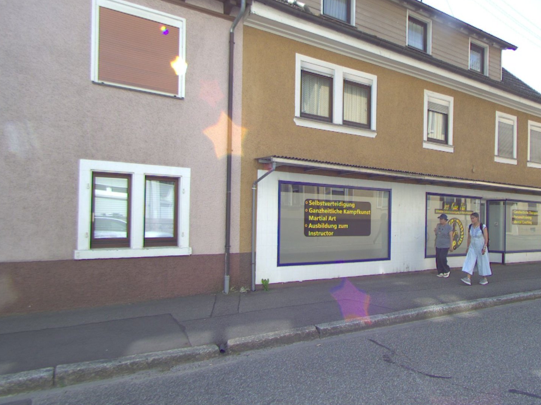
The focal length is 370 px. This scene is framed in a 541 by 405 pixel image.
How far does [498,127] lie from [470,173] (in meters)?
2.23

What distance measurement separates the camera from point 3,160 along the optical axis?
5.64 m

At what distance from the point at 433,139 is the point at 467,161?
5.15 feet

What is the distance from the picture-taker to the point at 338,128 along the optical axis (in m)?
8.42

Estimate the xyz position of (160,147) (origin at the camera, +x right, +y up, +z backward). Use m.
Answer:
(-1.90, 0.92, -6.64)

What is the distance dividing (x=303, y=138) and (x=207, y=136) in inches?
84.1

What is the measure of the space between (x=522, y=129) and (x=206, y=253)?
11514mm

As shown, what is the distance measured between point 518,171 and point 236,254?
34.0 feet

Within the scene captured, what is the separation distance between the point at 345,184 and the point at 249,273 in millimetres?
2991

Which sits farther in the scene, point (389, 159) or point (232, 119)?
point (389, 159)

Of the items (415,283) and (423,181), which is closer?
(415,283)

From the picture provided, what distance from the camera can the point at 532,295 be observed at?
7.45 metres

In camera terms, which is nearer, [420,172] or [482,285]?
[482,285]

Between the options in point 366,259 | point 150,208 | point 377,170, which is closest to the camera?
point 150,208

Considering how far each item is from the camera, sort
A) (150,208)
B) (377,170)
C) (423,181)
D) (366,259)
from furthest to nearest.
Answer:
1. (423,181)
2. (366,259)
3. (377,170)
4. (150,208)

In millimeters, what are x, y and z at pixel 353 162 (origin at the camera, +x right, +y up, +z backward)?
(1971, 918, -8598)

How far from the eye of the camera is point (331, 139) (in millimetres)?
8281

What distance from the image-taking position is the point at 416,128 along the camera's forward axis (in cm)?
961

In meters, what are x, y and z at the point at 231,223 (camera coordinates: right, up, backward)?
(-0.73, -0.38, -7.20)

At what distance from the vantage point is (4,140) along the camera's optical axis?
5.68 m

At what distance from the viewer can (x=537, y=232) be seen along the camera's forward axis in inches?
498

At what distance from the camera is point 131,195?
6418mm

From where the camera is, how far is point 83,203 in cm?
611
